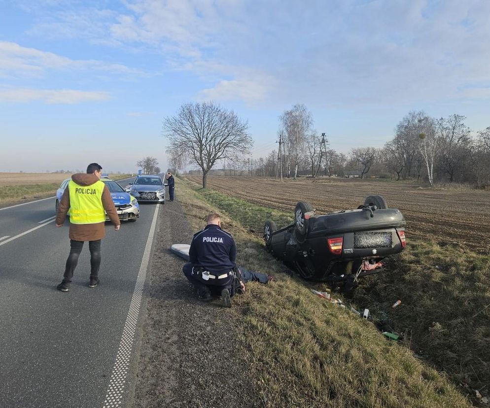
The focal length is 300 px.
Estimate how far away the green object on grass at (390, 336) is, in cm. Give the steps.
Opposite edges: (382, 333), (399, 338)
Real size ~ 25.8 cm
Apparent size = sqrt((399 - 382)**2 + (338 - 333)**2) = 18 px
Distance from the camera = focal length * real size / apparent size = 300 * 25.8 / 18 = 430.0 cm
